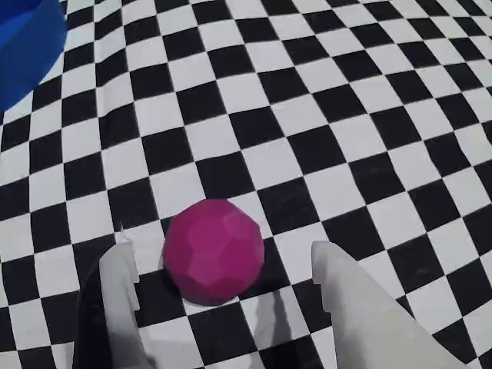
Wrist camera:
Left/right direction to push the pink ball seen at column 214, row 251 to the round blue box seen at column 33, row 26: left.
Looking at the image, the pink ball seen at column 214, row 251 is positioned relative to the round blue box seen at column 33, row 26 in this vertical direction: down.
